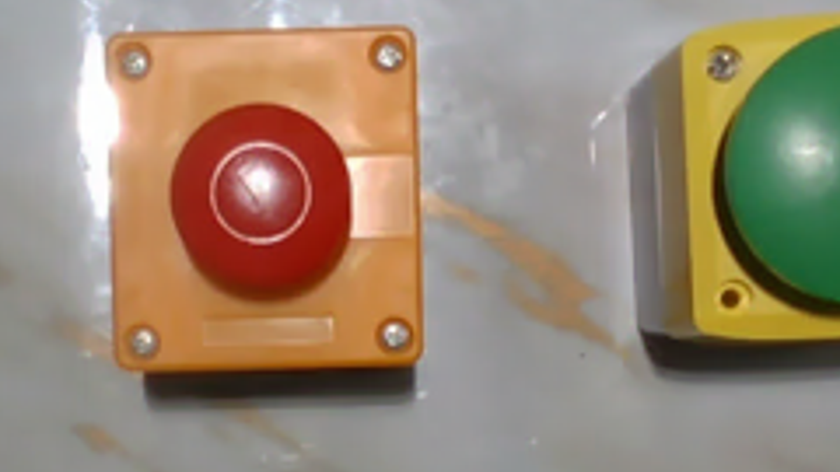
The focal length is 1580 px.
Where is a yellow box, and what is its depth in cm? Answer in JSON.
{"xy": [719, 298], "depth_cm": 37.1}
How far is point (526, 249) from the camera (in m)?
0.436
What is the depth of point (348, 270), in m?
0.371
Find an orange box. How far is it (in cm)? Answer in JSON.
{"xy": [267, 117], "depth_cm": 35.1}
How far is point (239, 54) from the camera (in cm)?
37.2
